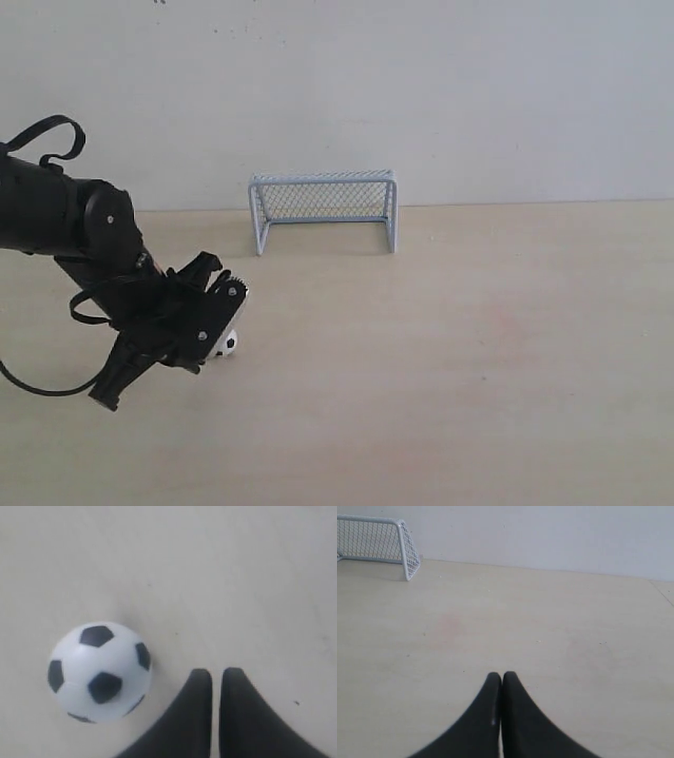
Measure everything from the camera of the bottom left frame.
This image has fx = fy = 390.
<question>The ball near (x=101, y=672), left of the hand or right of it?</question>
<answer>Left</answer>
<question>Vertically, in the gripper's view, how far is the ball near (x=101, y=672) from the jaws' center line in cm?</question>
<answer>Up 1.2 centimeters</answer>
